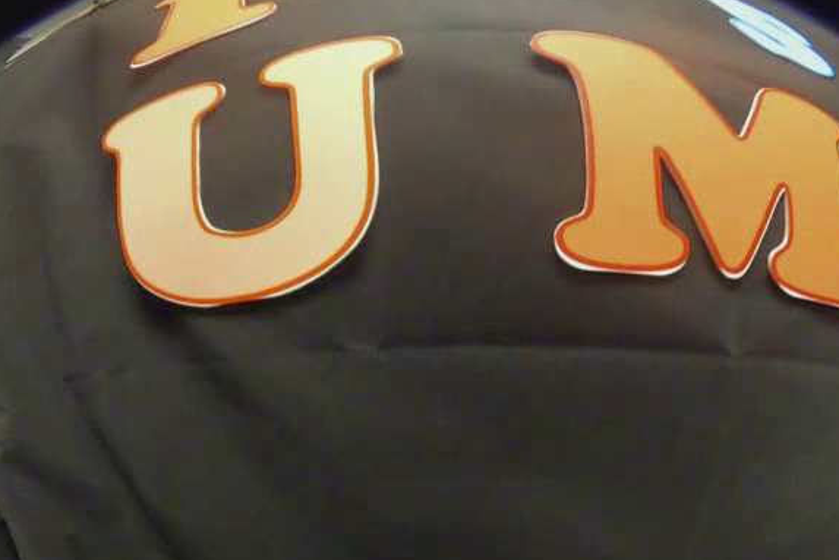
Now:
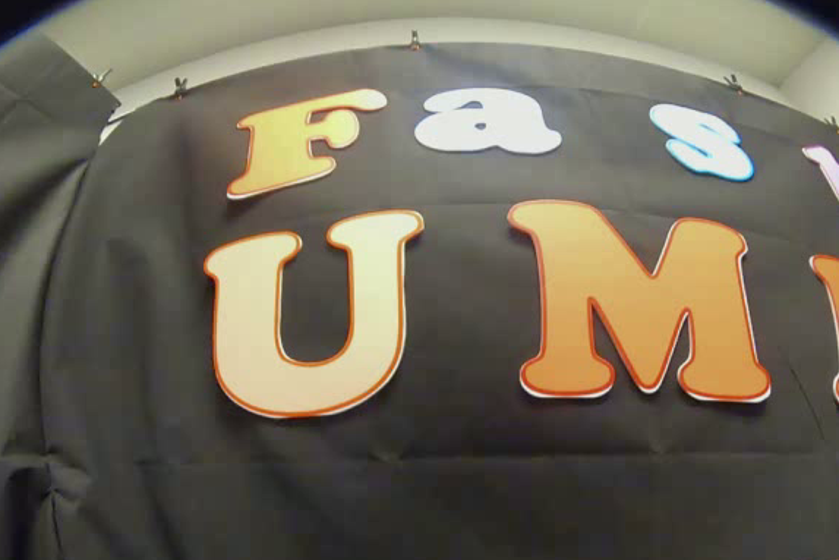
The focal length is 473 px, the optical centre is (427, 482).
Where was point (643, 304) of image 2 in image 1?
[728, 168]
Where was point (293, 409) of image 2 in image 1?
[229, 293]
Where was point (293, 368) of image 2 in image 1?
[223, 241]
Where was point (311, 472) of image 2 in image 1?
[261, 374]
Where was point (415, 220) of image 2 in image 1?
[388, 46]
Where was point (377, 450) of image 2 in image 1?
[345, 339]
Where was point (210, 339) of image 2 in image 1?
[116, 223]
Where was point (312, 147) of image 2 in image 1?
out of view
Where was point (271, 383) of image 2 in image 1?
[197, 263]
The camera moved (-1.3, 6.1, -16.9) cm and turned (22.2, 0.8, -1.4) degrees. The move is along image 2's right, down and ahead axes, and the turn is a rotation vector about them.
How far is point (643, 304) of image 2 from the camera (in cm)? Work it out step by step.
Match in image 1: (728, 168)
Lens distortion: too large to triangulate
Estimated depth ≈ 54.4 cm
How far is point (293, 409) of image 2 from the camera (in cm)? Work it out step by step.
Match in image 1: (229, 293)
Lens distortion: too large to triangulate
Estimated depth ≈ 59.8 cm
